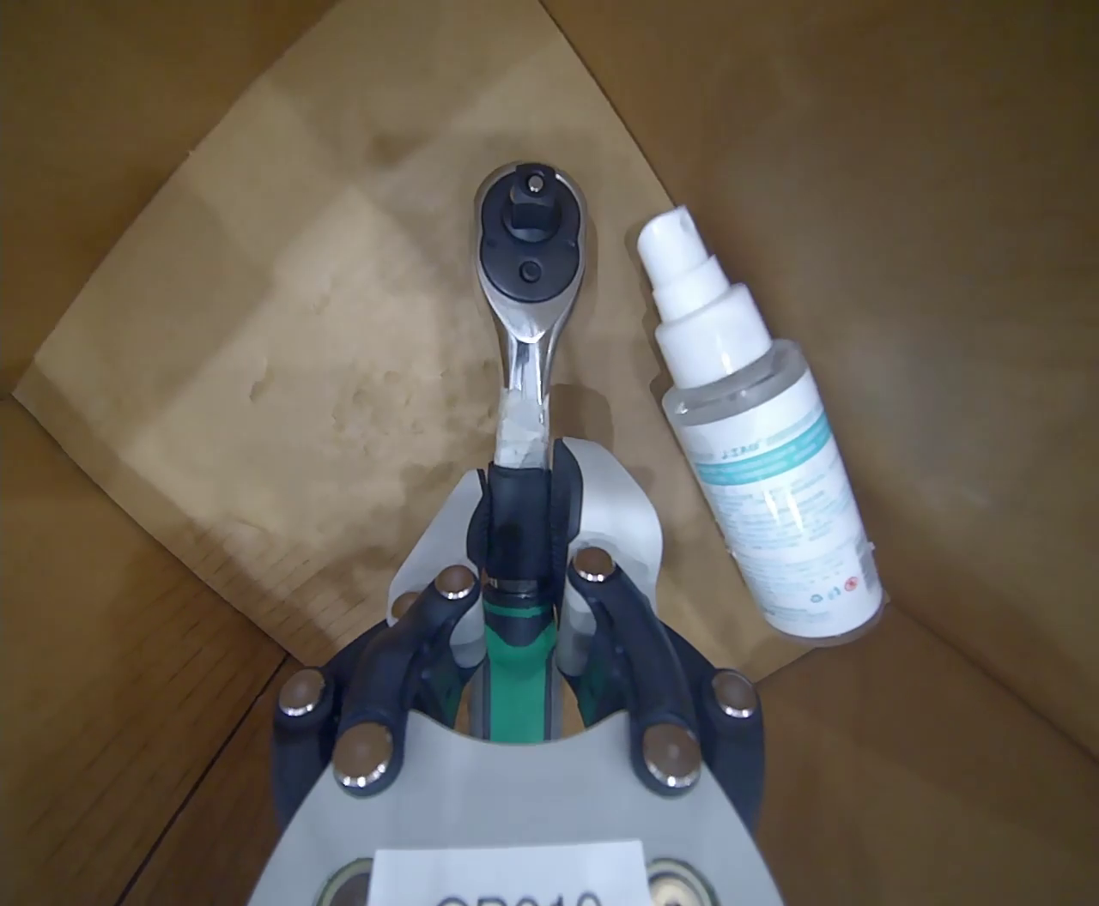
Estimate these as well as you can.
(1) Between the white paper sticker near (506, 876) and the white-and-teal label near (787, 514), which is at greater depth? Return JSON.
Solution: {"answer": "white-and-teal label"}
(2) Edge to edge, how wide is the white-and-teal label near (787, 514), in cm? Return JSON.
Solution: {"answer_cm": 3.8}
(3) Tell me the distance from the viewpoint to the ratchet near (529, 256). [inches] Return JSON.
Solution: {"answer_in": 3.8}
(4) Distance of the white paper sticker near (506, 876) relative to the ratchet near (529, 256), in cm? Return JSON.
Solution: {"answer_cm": 11.0}
